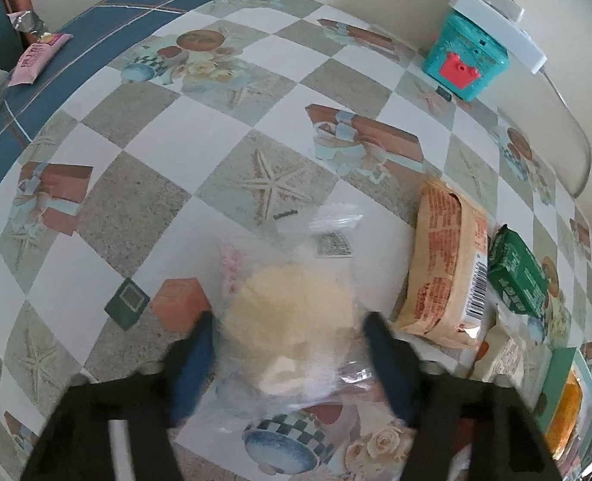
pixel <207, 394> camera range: 0.113 m
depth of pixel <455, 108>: 0.222 m
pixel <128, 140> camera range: 0.147 m
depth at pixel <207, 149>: 0.154 m
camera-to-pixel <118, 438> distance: 0.093 m
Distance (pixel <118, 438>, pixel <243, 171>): 0.180 m
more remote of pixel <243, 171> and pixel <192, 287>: pixel <243, 171>
